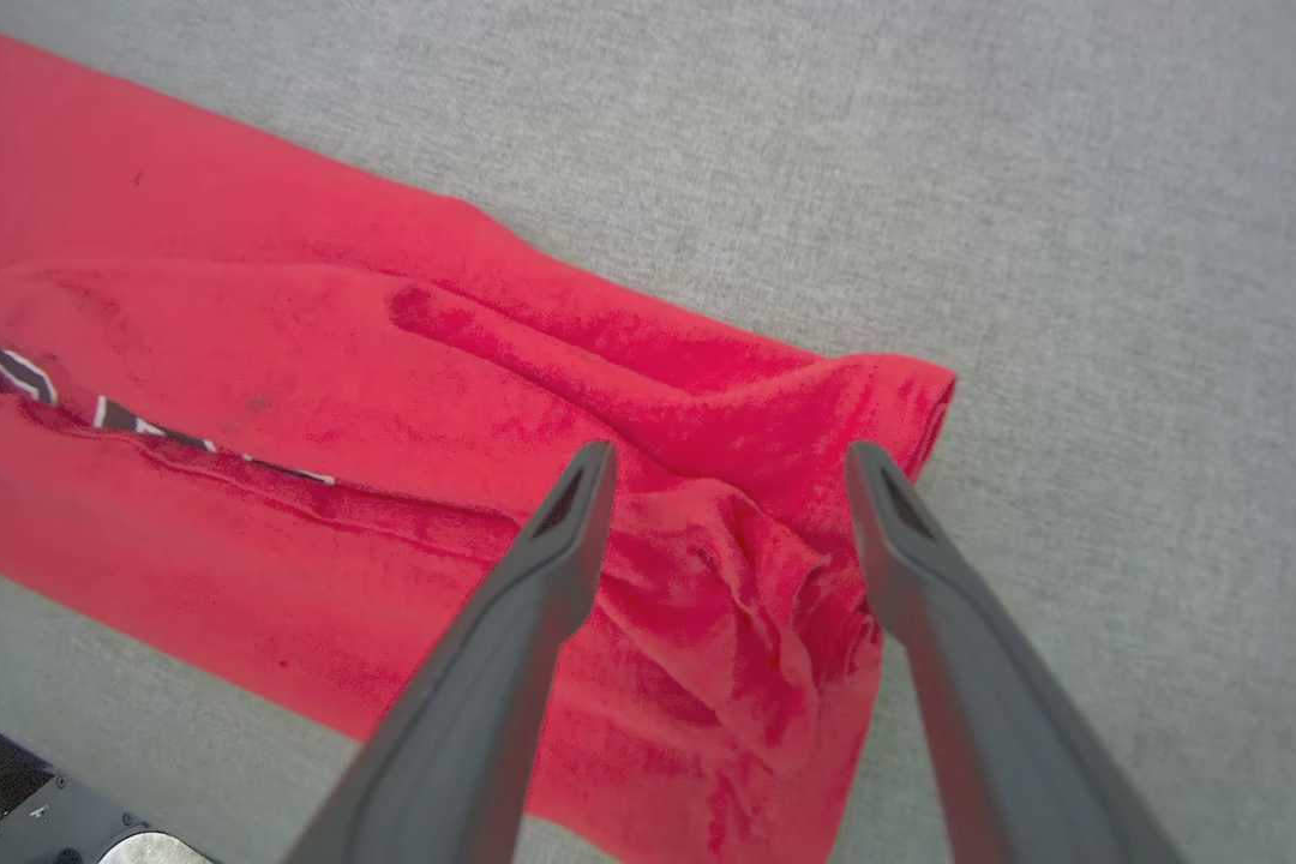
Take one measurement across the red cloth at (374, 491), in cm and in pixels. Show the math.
Real size: about 13.9 cm
Edge pixels: (297, 710), (474, 209)
Size in pixels = sqrt((474 - 297)^2 + (710 - 209)^2) = 531 px
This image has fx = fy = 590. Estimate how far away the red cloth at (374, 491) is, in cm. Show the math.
Distance from the camera = focal length * real size / size in pixels = 590 * 13.9 / 531 = 15.4 cm
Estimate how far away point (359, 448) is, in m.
0.147
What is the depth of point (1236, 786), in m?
0.131
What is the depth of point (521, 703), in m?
0.067
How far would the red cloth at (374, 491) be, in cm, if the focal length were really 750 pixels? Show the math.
Distance from the camera = focal length * real size / size in pixels = 750 * 13.9 / 531 = 19.6 cm
